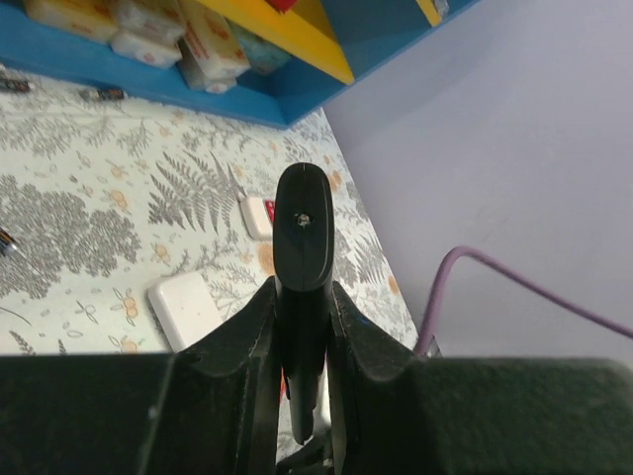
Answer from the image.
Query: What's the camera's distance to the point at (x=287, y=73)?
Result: Its depth is about 61.5 centimeters.
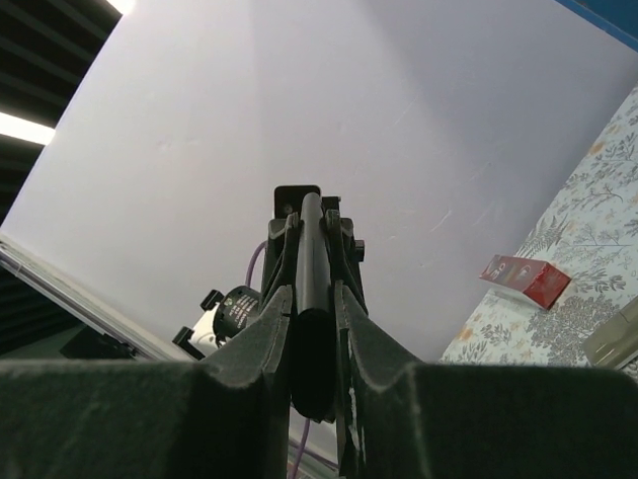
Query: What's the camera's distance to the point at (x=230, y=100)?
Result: Its depth is about 80.7 centimeters.
